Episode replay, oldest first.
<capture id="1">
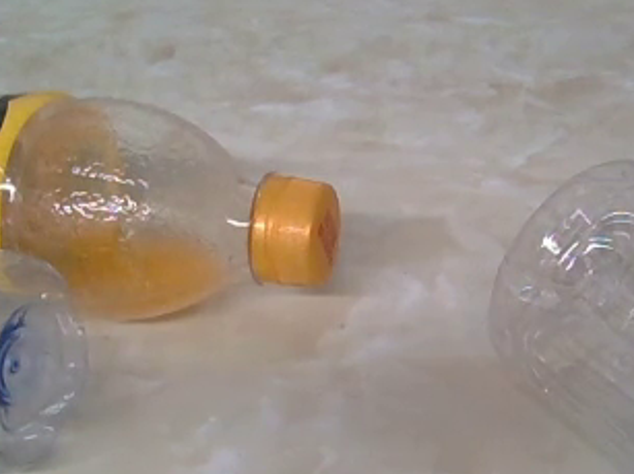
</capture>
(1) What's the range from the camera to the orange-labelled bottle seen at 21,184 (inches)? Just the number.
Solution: 9.0
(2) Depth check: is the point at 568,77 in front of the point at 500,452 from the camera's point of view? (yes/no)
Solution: No.
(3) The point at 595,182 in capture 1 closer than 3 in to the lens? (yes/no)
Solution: No.
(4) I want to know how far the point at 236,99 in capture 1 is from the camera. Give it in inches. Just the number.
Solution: 14.1
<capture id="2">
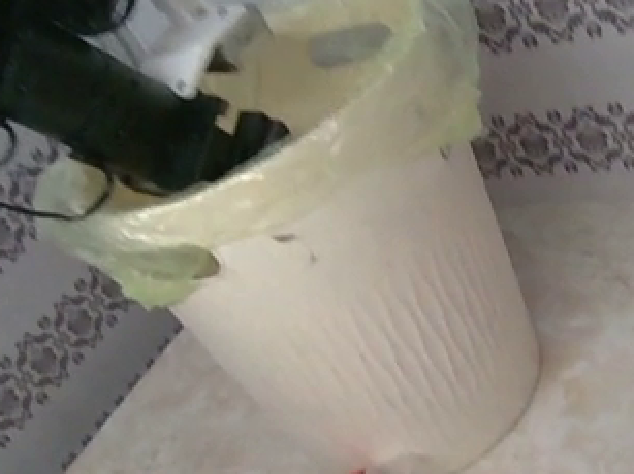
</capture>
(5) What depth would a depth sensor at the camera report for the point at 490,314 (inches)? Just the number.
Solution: 22.1
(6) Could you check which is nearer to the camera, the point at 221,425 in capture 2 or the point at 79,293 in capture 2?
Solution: point at 221,425 in capture 2
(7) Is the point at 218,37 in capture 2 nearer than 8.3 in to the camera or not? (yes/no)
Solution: No.
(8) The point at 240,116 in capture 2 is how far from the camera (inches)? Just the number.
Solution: 20.3
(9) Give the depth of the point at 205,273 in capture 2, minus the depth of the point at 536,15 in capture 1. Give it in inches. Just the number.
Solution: 3.3
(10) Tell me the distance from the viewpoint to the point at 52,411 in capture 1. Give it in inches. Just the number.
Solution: 9.0
